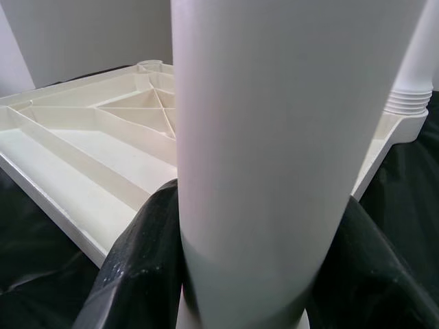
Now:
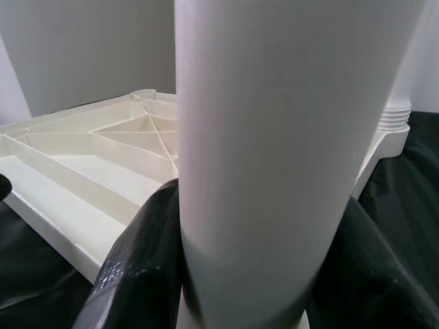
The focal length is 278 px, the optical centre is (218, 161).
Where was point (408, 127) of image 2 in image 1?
[426, 112]
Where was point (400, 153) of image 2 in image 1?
[415, 138]
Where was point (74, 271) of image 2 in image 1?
[82, 252]
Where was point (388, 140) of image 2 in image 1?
[404, 125]
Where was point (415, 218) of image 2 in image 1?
[425, 210]
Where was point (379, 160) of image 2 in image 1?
[393, 145]
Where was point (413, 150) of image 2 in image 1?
[430, 136]
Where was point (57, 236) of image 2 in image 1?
[64, 217]
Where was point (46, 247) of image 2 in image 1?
[54, 226]
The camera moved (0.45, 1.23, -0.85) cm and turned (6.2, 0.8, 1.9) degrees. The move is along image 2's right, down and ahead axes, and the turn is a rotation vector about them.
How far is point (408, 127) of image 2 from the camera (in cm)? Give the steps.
In image 1: (426, 112)
Lens distortion: small
Without the rotation = (426, 112) rotated by (-6.2, -0.8, -1.9) degrees = (416, 136)
Disparity in y = 136 − 127 = 9 px, too small to triangulate
Depth by eye ≈ 36.7 cm
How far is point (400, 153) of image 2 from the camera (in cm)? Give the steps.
In image 1: (415, 138)
Lens distortion: small
Without the rotation = (415, 138) rotated by (-6.2, -0.8, -1.9) degrees = (408, 162)
Disparity in y = 162 − 153 = 9 px, too small to triangulate
Depth by eye ≈ 37.9 cm
